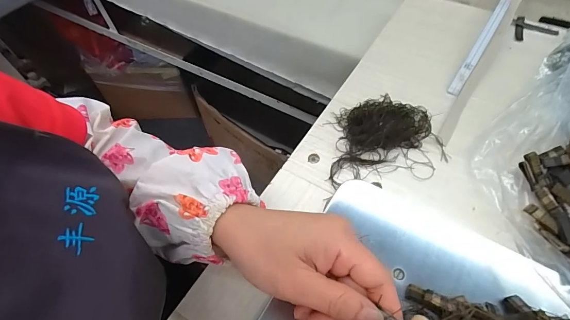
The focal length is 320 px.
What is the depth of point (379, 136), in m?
0.322
